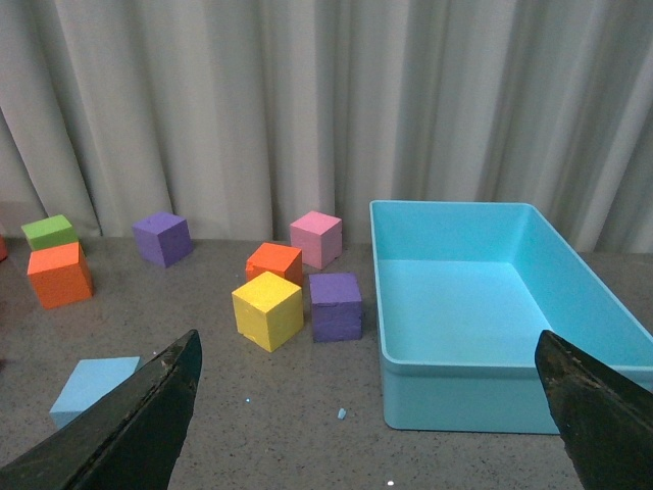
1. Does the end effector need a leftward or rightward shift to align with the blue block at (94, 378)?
left
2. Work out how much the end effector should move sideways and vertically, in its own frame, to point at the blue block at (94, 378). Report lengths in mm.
222 millimetres left, then 217 millimetres down
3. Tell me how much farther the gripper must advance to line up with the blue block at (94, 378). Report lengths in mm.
185 millimetres
